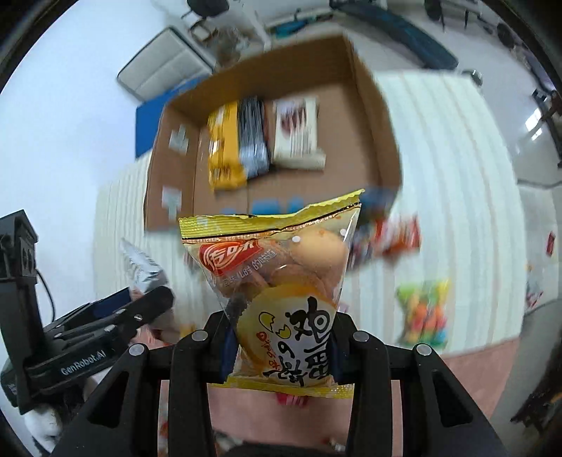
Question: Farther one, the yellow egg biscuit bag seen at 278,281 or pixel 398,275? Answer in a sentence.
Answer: Measured from the camera, the farther of the yellow egg biscuit bag seen at 278,281 and pixel 398,275 is pixel 398,275.

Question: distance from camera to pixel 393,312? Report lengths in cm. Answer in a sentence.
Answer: Pixel 393,312 appears at a camera distance of 31 cm.

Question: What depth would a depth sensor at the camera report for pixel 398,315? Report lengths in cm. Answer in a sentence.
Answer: The range from the camera to pixel 398,315 is 31 cm.

